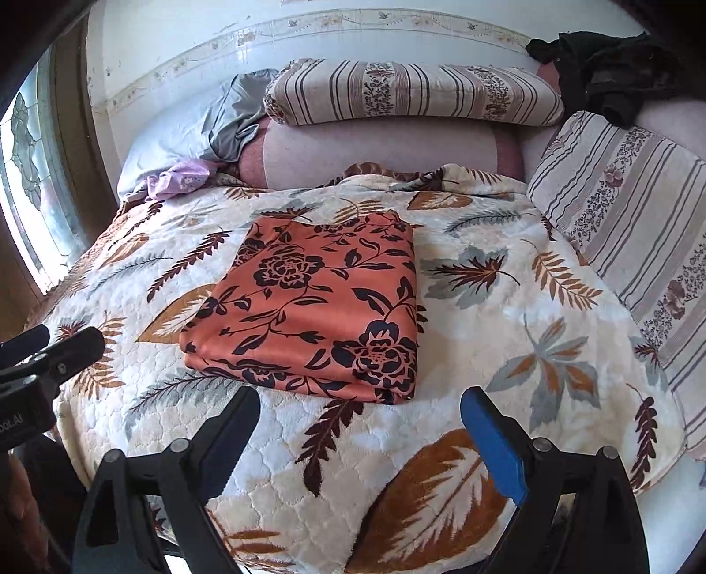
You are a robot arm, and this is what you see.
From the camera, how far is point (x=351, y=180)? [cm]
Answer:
60.5 centimeters
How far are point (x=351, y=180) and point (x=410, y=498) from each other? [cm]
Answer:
63.4 centimeters
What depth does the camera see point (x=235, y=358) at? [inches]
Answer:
8.7 inches
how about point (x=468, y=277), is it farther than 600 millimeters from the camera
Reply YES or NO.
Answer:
NO
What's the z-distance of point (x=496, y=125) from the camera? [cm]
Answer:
54.5 centimeters
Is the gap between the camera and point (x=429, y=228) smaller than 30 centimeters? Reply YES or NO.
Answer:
NO
